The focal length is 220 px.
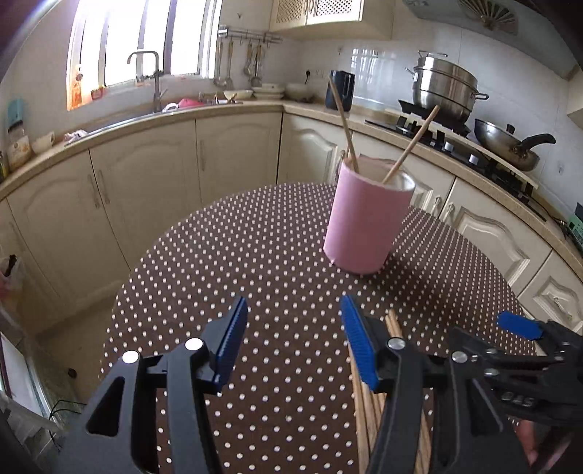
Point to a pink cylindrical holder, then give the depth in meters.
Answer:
[364,222], 0.213 meters

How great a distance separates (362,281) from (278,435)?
18.3cm

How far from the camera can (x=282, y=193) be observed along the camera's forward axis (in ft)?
1.262

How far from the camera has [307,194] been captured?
39.1 cm

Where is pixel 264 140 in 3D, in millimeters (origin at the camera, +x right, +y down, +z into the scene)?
(-138, -498, 994)

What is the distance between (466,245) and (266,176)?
0.994 meters

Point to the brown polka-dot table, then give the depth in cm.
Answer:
[255,255], 25.9 cm

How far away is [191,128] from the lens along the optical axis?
2.390ft

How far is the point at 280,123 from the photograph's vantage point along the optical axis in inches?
38.92

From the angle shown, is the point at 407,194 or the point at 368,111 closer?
the point at 407,194

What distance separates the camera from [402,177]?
0.226 m

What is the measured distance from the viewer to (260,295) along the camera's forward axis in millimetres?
217

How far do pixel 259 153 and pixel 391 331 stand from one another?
1.017 meters

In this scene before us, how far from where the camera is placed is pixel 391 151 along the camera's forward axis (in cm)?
66.7

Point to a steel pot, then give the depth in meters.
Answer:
(445, 87), 0.544 meters

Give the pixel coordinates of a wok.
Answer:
(509, 146)

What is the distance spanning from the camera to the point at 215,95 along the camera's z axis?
1.062 m

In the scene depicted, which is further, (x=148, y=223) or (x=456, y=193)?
(x=148, y=223)

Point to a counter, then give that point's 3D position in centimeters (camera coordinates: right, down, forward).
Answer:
[182,117], at (-41.7, -47.7, 67.3)

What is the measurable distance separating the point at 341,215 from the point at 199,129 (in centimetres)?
79.6

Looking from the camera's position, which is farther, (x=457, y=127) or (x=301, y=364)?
(x=457, y=127)

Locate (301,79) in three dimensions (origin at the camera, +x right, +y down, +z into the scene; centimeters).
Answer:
(6.0, -128.1, 141.3)
